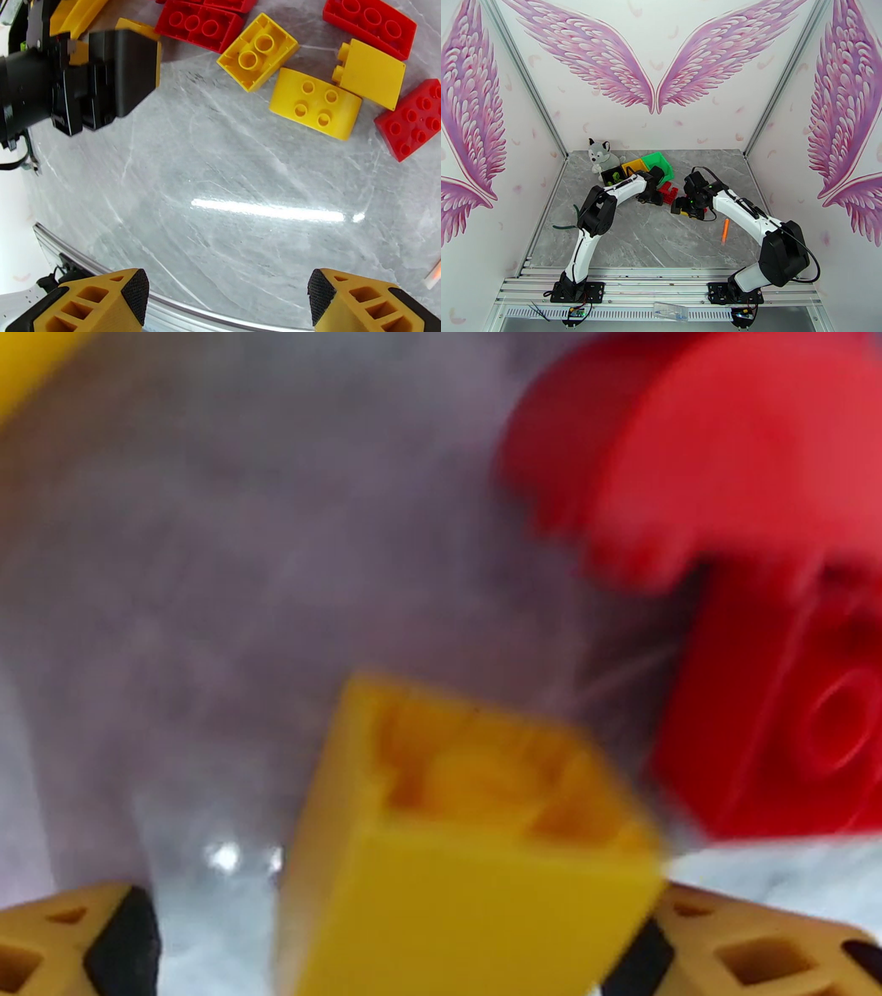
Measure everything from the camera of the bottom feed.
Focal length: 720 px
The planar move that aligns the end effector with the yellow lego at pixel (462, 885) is 0 cm right and 3 cm up.
